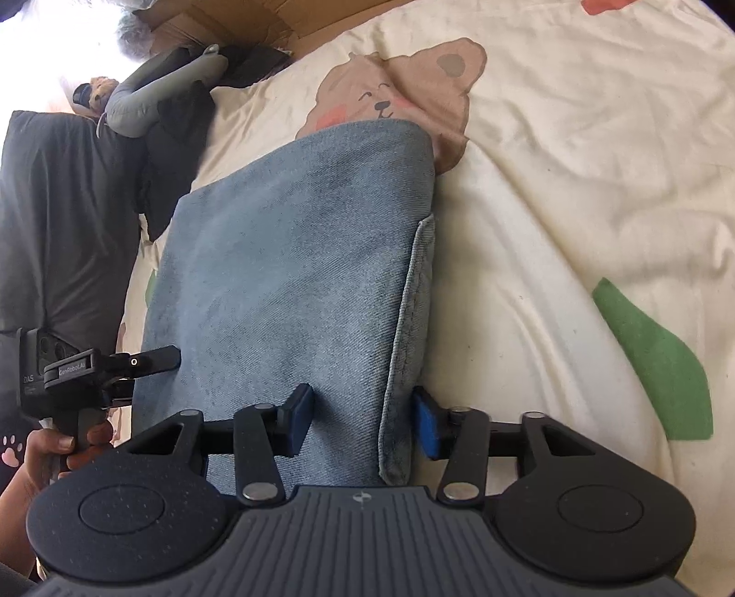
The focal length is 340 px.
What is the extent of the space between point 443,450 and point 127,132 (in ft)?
2.344

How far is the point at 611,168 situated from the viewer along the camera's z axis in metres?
0.120

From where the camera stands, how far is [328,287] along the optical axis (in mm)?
146

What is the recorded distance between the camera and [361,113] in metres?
0.249

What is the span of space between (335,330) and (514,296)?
0.080m

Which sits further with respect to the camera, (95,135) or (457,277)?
(95,135)

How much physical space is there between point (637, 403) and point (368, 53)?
364 mm

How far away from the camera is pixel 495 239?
6.04 inches

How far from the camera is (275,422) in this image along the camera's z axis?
95 mm

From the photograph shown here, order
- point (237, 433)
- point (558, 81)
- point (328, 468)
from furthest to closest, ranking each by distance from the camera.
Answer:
1. point (558, 81)
2. point (328, 468)
3. point (237, 433)

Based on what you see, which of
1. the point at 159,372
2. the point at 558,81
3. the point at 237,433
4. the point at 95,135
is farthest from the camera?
the point at 95,135

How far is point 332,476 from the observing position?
0.118m

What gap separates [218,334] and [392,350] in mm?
113

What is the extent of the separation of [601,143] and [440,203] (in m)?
0.098

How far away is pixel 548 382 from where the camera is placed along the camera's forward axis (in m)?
0.120

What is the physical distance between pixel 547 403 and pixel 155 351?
0.241m

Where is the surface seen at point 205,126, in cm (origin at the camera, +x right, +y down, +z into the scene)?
(-24.3, -28.2, 43.0)

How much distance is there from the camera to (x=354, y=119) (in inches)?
9.96

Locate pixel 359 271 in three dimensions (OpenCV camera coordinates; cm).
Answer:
(-0.1, -1.5, 13.8)

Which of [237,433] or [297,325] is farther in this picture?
[297,325]

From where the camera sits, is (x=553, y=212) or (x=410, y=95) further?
(x=410, y=95)

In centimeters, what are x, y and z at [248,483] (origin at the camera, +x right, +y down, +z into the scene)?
(-2.2, 3.4, 5.7)

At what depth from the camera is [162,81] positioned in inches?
16.52
